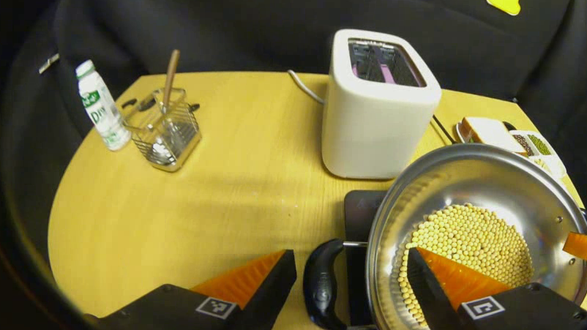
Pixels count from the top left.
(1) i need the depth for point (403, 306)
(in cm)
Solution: 15.3
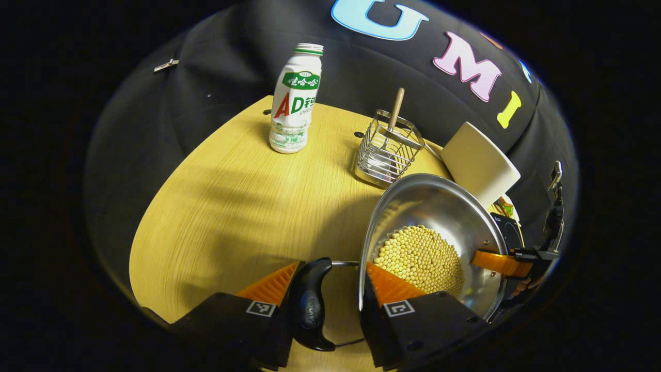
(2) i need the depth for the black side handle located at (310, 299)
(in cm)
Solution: 8.3
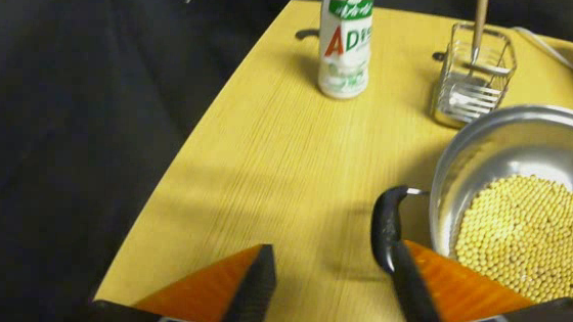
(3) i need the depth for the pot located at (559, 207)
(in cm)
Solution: 25.9
